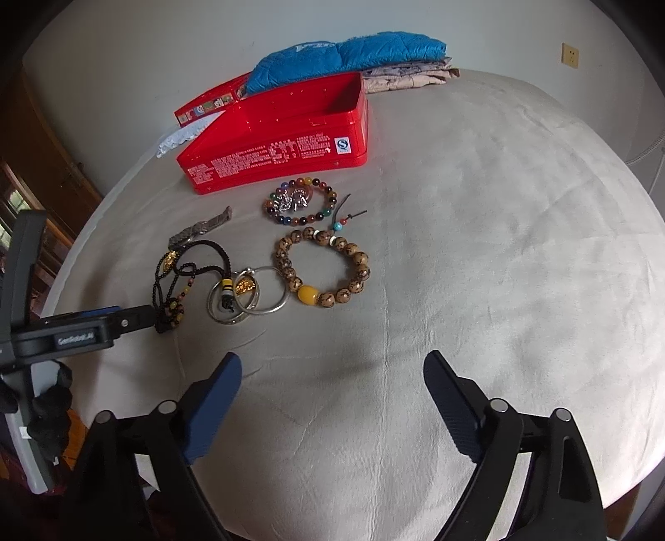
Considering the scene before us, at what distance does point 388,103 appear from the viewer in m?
0.361

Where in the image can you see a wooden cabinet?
(38, 182)

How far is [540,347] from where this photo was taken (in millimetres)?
128

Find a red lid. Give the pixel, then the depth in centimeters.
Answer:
(208, 101), 51.6 centimeters

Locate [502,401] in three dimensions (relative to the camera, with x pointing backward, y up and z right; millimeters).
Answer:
(-66, -40, 58)

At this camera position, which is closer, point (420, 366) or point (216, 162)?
point (420, 366)

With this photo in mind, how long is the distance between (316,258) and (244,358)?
0.316ft

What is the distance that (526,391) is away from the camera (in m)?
0.117

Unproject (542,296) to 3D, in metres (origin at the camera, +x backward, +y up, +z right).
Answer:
(-0.145, -0.010, 0.158)

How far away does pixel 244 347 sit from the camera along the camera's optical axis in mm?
177

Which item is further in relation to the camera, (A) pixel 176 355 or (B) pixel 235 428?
(A) pixel 176 355

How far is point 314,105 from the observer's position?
390 mm

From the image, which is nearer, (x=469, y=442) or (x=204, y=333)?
(x=469, y=442)

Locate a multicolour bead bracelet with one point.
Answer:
(299, 200)

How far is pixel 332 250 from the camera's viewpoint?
0.677 ft

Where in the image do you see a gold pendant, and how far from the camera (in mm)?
(170, 260), 247 mm

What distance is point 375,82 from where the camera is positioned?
395 millimetres

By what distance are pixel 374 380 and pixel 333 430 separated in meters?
0.040

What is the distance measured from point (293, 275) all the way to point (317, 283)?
0.019m

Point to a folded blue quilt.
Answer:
[344,56]

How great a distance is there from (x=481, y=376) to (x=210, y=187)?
36.6 cm

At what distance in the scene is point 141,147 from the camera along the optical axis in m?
0.852

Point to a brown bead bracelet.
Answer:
(324,266)
